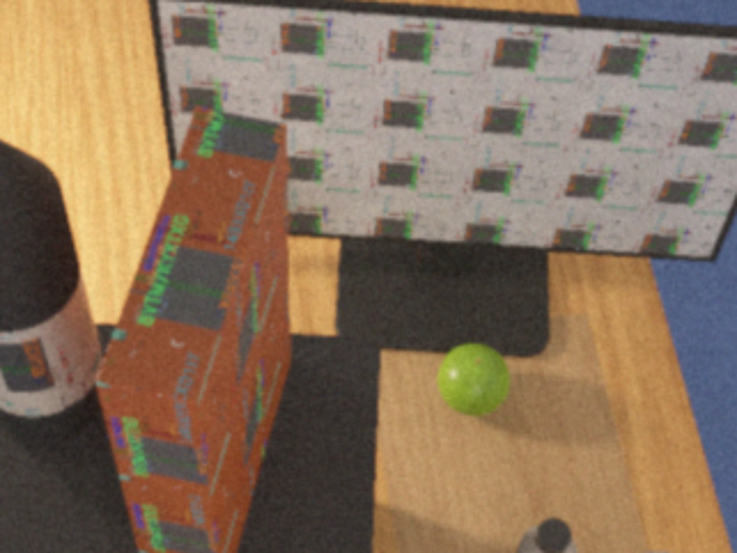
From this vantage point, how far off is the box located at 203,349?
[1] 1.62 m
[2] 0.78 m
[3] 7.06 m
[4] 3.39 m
2
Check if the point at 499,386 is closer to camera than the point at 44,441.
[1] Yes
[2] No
2
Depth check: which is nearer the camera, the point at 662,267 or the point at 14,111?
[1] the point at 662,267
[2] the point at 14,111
2
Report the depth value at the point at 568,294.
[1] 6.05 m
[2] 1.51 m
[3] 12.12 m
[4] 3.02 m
2
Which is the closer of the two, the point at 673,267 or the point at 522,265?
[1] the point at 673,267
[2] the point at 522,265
2
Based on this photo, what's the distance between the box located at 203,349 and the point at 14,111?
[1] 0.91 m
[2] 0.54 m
1
